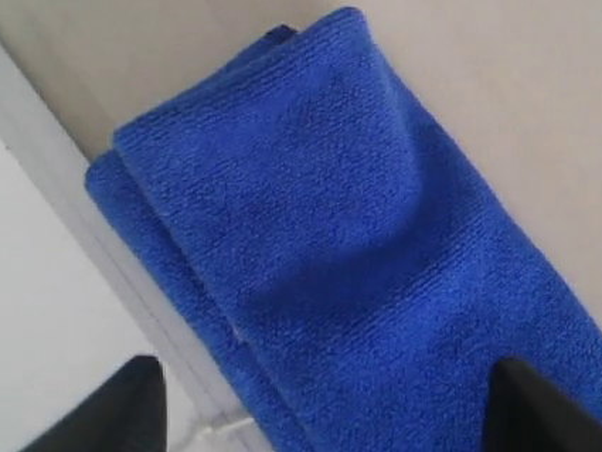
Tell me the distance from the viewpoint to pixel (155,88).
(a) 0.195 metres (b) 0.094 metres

(a) 0.195 metres

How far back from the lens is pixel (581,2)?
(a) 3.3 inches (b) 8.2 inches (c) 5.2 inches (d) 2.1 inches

(b) 8.2 inches

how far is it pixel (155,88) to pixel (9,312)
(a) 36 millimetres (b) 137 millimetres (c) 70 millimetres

(c) 70 millimetres

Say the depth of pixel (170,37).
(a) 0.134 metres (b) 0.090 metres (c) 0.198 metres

(c) 0.198 metres

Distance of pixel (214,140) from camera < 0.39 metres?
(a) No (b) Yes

(b) Yes

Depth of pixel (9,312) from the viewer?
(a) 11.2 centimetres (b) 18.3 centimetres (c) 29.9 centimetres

(b) 18.3 centimetres

